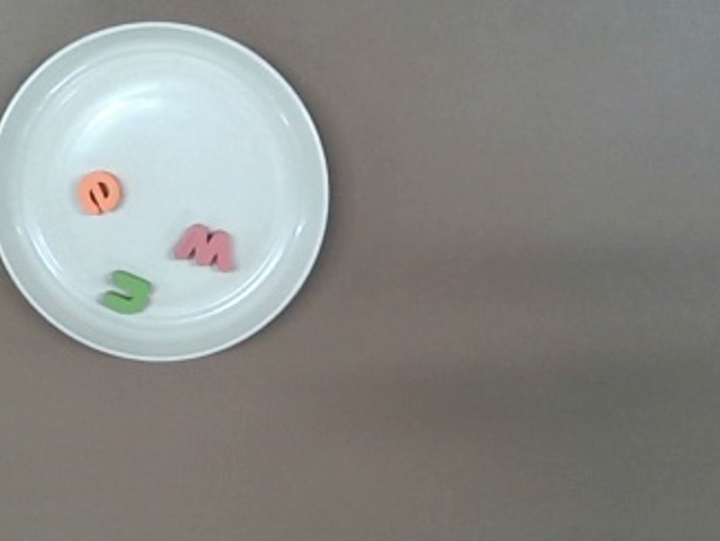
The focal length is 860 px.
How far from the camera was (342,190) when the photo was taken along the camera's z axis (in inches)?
20.78

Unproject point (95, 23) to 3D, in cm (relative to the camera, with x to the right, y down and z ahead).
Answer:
(-15.5, -14.5, 48.2)

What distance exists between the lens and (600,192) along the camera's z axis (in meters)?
0.55

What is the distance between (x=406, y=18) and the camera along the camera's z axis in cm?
51.2

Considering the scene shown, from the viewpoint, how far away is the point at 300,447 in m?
0.56

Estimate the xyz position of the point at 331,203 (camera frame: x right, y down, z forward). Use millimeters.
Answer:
(-19, -41, 528)

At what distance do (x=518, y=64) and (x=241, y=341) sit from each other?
0.24 meters

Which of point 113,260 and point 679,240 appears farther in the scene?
point 679,240

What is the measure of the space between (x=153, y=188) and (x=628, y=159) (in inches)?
11.55

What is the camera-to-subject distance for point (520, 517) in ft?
1.95

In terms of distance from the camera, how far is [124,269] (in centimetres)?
51.2

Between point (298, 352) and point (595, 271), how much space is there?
7.70 inches

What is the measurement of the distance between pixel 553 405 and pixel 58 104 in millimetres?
368

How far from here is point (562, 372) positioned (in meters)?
0.58

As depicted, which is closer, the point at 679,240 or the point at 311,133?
the point at 311,133

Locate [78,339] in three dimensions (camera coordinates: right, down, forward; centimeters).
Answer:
(-17.1, 4.2, 50.0)

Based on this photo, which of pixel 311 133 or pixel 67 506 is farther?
pixel 67 506

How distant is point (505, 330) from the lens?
1.849 ft

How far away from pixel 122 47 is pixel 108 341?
17.6cm

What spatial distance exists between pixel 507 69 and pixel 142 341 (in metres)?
0.28

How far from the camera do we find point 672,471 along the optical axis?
603 millimetres
